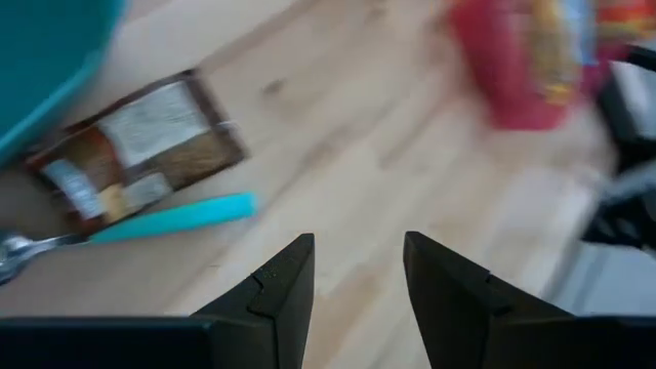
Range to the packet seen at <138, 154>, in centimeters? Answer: ~21.7 cm.
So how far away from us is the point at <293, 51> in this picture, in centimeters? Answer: ~29.0 cm.
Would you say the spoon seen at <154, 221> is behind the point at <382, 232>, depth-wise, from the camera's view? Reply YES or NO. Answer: NO.
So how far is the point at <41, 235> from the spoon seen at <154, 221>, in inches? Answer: ~2.4 in.
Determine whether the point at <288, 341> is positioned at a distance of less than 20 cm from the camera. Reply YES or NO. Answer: YES.
